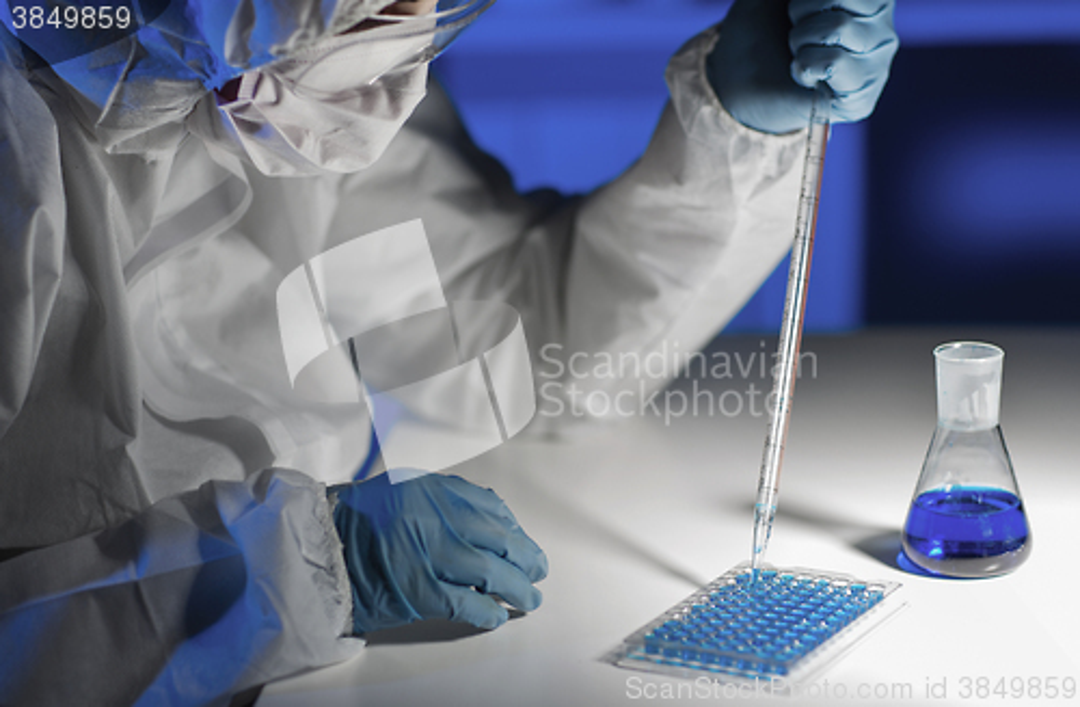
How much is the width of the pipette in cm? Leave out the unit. 1.1
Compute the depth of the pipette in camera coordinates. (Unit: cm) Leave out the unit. 91.9
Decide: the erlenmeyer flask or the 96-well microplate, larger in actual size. 96-well microplate
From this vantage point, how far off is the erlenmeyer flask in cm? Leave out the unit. 90.5
